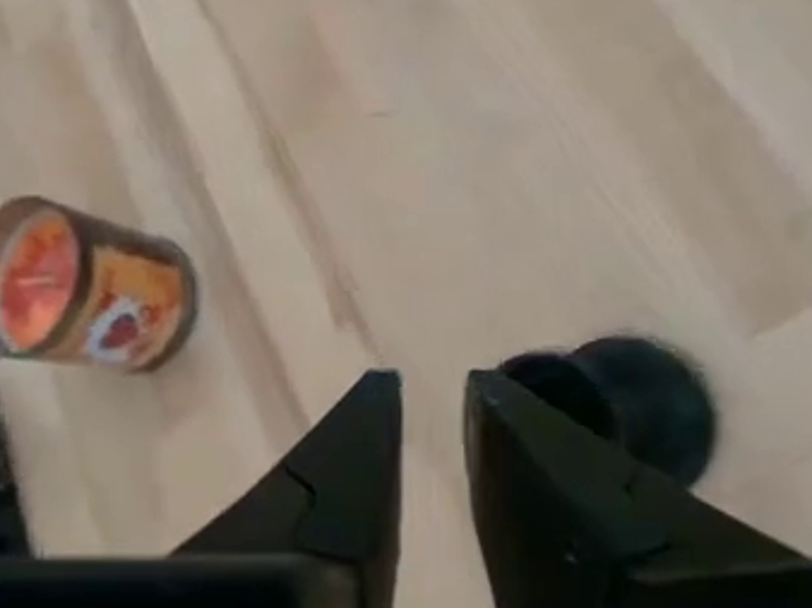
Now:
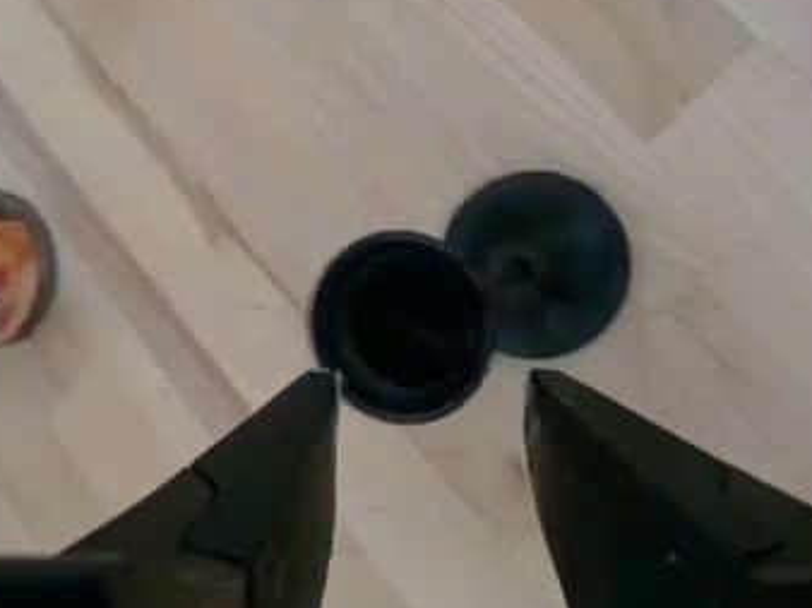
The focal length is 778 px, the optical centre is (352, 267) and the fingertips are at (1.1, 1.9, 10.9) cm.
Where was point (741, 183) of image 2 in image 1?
out of view
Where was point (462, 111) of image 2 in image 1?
[592, 272]
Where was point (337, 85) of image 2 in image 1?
[485, 222]
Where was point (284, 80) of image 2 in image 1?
[439, 206]
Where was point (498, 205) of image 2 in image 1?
[607, 359]
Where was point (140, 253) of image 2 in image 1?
[271, 322]
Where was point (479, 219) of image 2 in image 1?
[589, 367]
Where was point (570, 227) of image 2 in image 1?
[668, 395]
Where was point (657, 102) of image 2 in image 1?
[763, 306]
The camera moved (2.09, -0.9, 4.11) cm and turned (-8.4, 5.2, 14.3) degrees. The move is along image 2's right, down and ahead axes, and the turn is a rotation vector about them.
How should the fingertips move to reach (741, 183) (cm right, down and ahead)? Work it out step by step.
In image 1: out of view, so can't triangulate
Depth ≈ 26.3 cm
Right of the camera = (x − centre x) × depth / focal length = (741 − 352) × 26.3 / 778 = 13.2 cm
Down from the camera = (y − centre y) × depth / focal length = (183 − 267) × 26.3 / 778 = -2.8 cm
From the fingertips = (right, down, depth) − fingertips = (13.2, -2.8, 26.3) − (1.1, 1.9, 10.9) = (12.1, -4.7, 15.4) cm
Between the fingers? no
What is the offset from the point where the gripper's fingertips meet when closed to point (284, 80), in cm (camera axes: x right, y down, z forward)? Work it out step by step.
In image 1: (439, 206)
Lens distortion: small
With the camera's turn undone = (439, 206) rotated by (8.4, -5.2, -14.3) degrees = (337, 79)
Parallax in x = 337 − 284 = 53 px
Pixels from centre = 337 − 352 = -15 px
Depth = (focal length × move right − pixels from centre × move ahead) / parallax = (778 × 2.09 − (-15) × 4.11) / 53 = (1626.02 − (-61.65)) / 53 = 1687.67 / 53 = 31.8 cm
Right of the camera = (x − centre x) × depth / focal length = (284 − 352) × 31.8 / 778 = -2.8 cm
Down from the camera = (y − centre y) × depth / focal length = (80 − 267) × 31.8 / 778 = -7.6 cm
From the fingertips = (right, down, depth) − fingertips = (-2.8, -7.6, 31.8) − (1.1, 1.9, 10.9) = (-3.9, -9.5, 20.9) cm
Between the fingers? no
